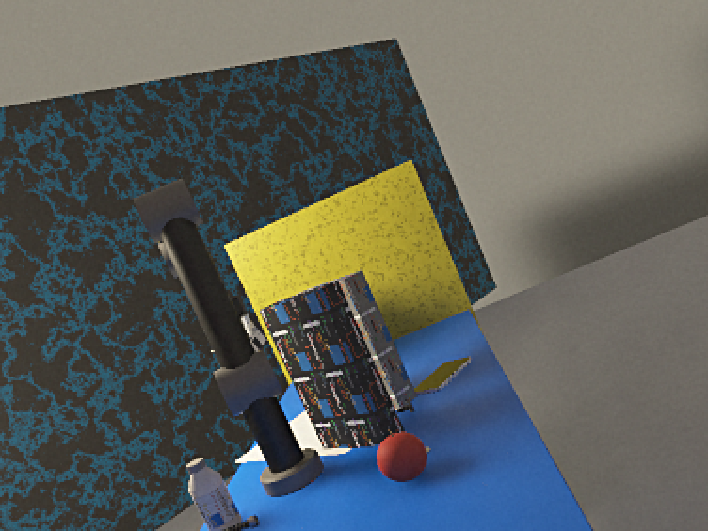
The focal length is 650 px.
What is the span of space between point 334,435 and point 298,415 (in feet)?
1.27

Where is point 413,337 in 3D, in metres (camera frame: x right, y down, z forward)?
(0.169, 0.213, 1.849)

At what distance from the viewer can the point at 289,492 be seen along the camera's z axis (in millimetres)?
1050

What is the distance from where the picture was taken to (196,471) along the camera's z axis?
1.01 m

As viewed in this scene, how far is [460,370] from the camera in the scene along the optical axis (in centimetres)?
133.1

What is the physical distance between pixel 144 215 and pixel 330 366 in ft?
1.34

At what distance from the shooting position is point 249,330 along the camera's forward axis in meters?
1.53

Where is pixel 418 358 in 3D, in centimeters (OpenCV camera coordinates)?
(15.9, 23.4, 158.7)

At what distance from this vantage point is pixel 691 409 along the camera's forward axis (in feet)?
7.89

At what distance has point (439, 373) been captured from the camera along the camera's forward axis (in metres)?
1.35

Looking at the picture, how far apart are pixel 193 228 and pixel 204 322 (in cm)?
16.7

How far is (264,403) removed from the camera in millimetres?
1067

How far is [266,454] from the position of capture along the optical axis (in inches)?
42.35

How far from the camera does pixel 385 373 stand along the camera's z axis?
124.8 cm

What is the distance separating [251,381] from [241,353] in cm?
5.3

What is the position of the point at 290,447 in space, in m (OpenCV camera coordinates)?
(-0.109, 0.313, 1.078)
